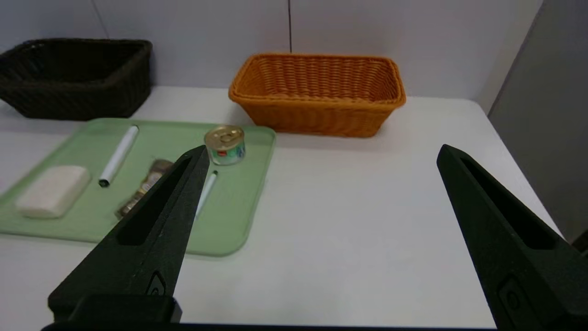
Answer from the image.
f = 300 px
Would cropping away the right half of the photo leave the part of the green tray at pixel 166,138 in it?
yes
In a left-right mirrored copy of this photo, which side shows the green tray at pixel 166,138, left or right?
right
